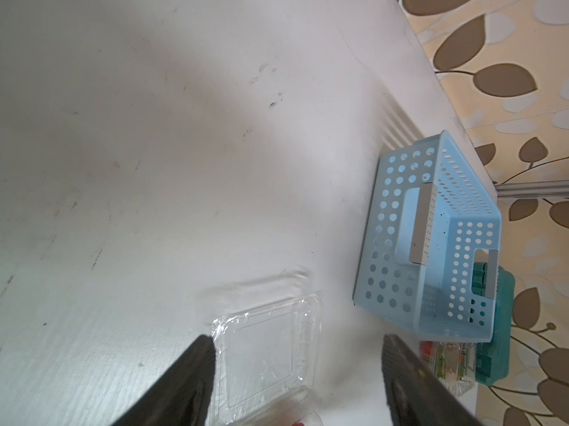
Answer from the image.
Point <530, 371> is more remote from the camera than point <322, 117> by 31.7 centimetres.
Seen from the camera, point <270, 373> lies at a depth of 22.0 centimetres.
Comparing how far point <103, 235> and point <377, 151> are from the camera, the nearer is point <103, 235>.
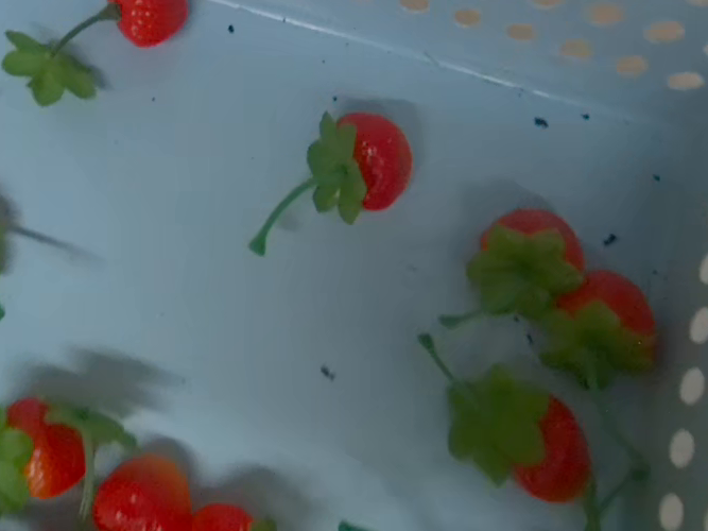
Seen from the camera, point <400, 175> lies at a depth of 21.0 centimetres.
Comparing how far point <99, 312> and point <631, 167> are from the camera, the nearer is point <99, 312>.
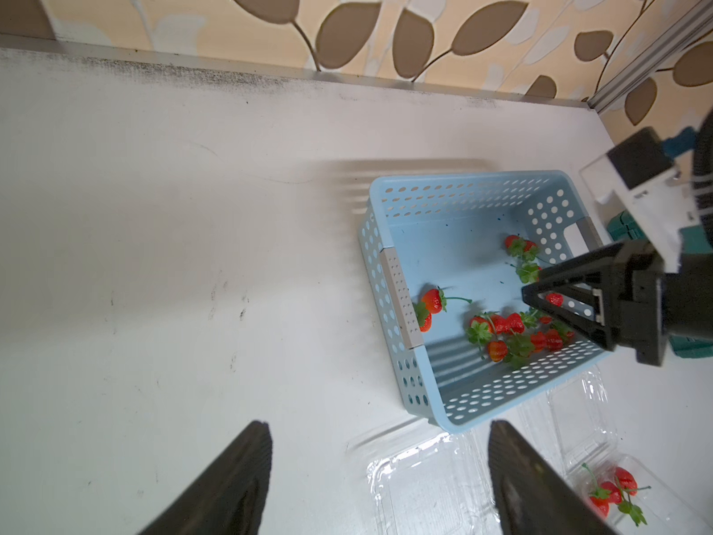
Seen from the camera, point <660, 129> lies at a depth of 57.8 centimetres.
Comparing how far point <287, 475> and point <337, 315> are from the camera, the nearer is point <287, 475>.
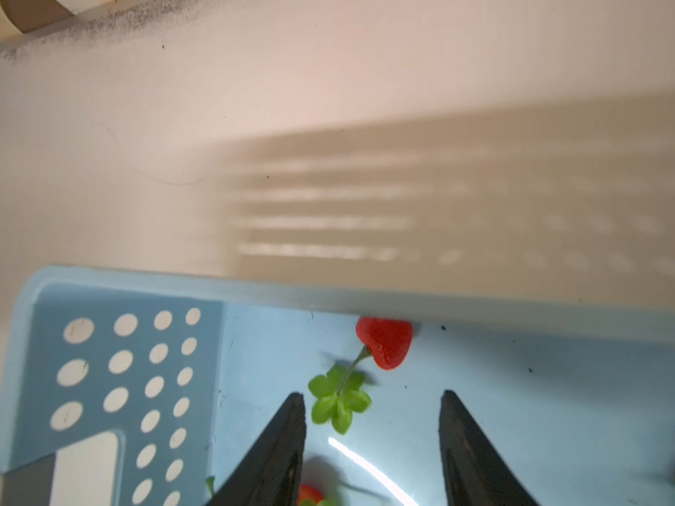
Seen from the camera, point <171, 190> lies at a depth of 21.3 centimetres.
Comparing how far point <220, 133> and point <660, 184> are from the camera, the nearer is point <660, 184>.
